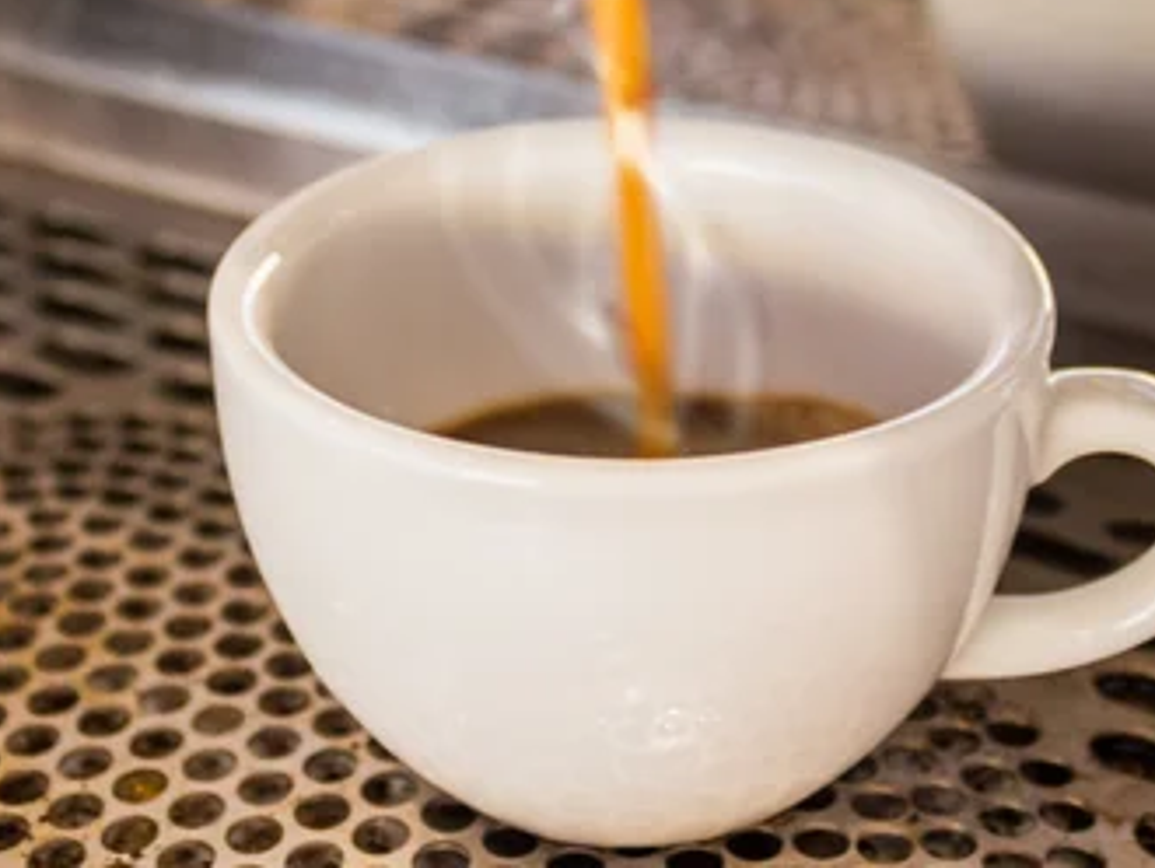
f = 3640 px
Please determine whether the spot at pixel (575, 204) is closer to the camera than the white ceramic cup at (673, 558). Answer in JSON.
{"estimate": false}

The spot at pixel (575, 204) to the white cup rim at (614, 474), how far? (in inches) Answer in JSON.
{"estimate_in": 3}

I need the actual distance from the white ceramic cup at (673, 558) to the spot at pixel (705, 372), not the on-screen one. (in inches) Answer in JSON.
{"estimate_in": 3}

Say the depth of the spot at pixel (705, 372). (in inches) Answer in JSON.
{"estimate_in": 16}

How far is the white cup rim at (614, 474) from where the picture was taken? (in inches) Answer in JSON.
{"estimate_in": 13}

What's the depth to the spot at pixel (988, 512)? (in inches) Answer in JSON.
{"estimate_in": 13}

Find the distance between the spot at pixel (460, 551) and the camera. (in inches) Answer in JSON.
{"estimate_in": 13}

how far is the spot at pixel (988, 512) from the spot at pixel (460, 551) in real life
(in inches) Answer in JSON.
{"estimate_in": 2}

